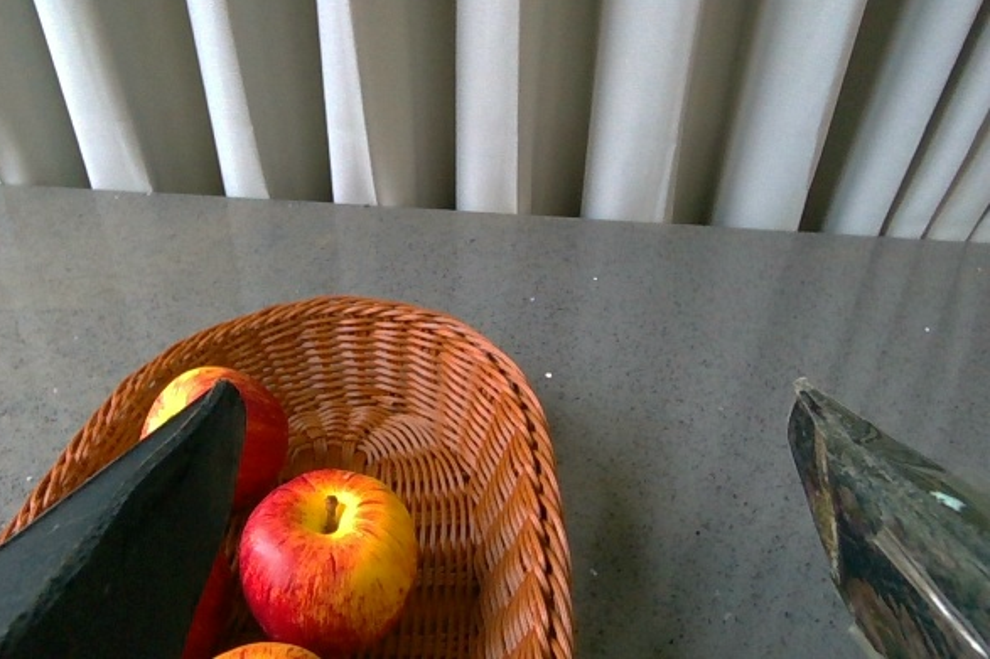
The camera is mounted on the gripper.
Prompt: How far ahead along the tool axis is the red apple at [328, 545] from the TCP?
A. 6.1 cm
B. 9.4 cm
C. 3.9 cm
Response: B

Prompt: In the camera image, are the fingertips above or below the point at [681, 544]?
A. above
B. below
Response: A

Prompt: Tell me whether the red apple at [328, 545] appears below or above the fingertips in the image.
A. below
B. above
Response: A

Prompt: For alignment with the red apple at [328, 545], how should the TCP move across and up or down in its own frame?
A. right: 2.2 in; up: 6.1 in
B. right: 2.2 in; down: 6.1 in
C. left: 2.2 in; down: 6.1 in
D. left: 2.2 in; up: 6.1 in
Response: C

